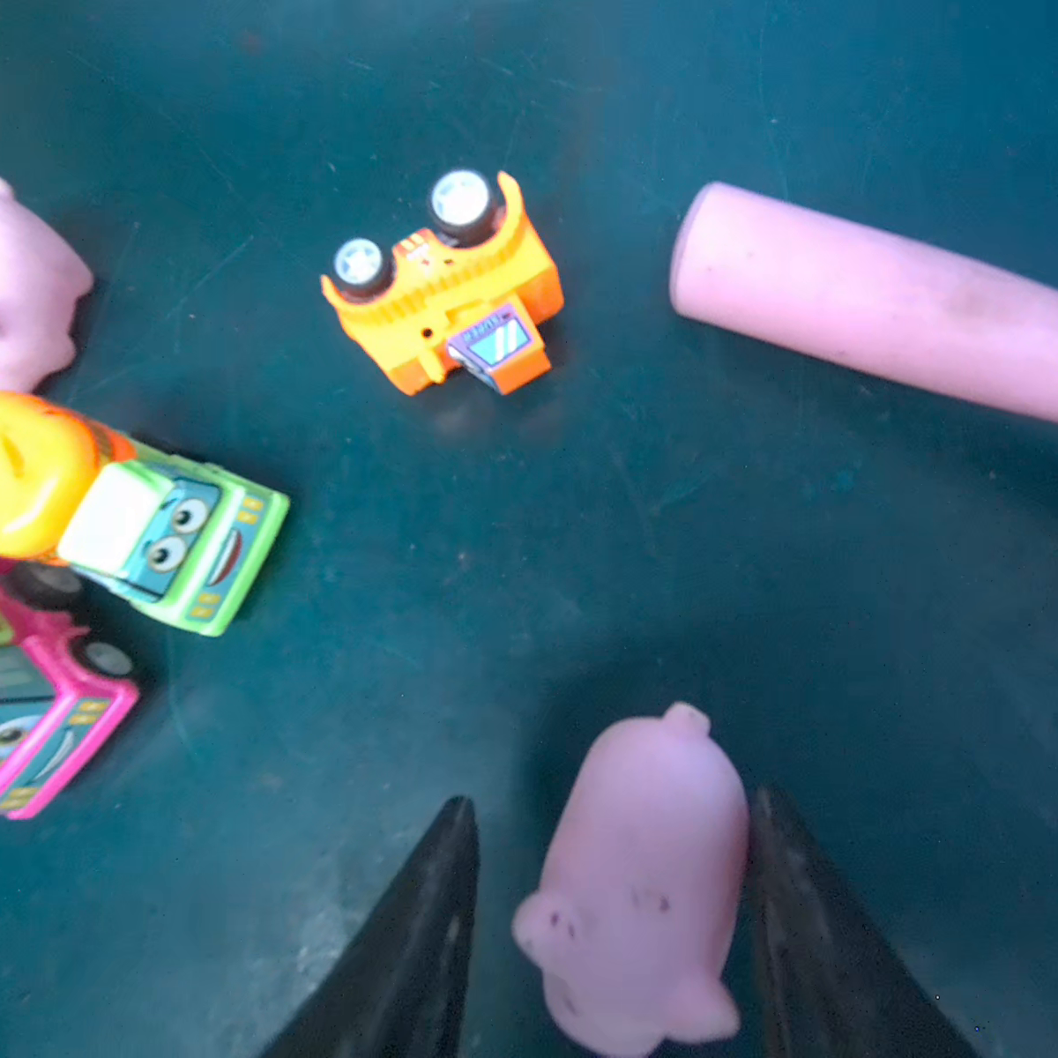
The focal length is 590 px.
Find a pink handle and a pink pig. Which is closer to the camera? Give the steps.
Pink handle: at (808, 280), depth ≈ 11.2 cm
Pink pig: at (626, 923), depth ≈ 8.1 cm
Comparison: 8.1 < 11.2
Answer: pink pig
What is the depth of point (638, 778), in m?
0.089
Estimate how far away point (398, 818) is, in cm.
11.6
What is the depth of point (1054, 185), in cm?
13.7
